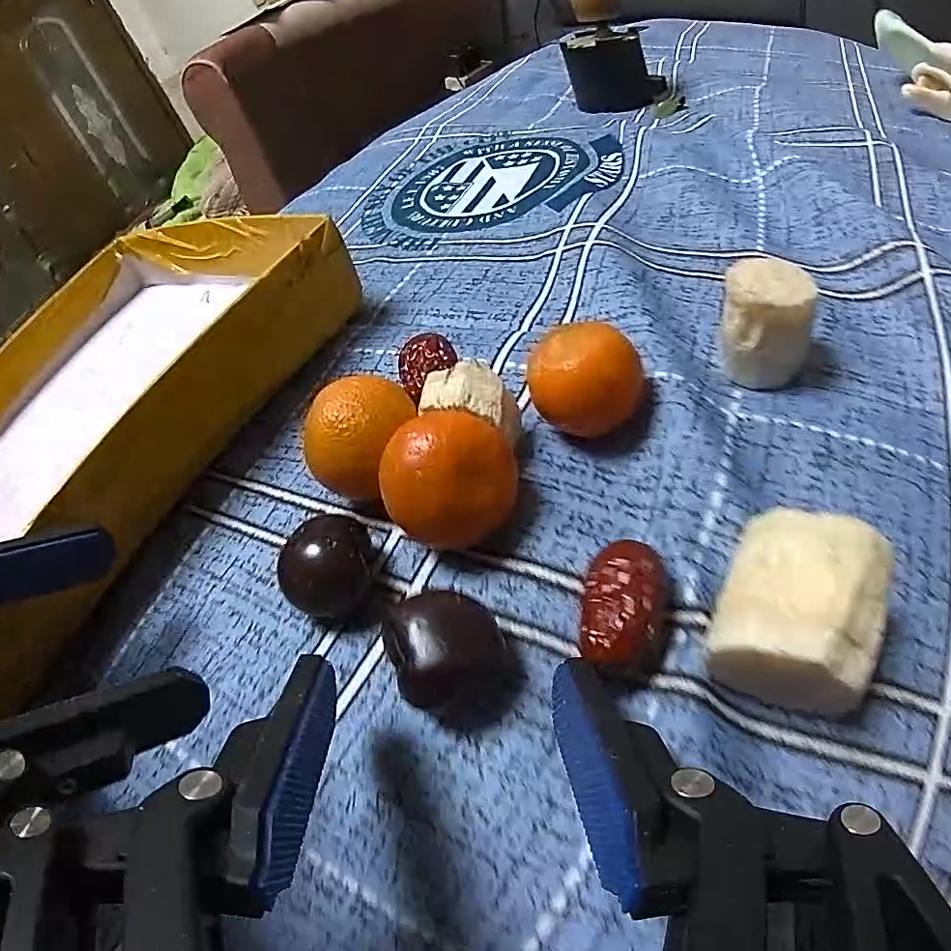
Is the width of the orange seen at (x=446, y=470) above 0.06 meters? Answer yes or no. no
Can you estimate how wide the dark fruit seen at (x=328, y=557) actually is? about 0.024 meters
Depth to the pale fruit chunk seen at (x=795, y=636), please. about 0.088 meters
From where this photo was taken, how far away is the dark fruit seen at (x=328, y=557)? about 0.146 meters
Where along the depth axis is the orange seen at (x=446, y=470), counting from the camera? about 0.140 meters
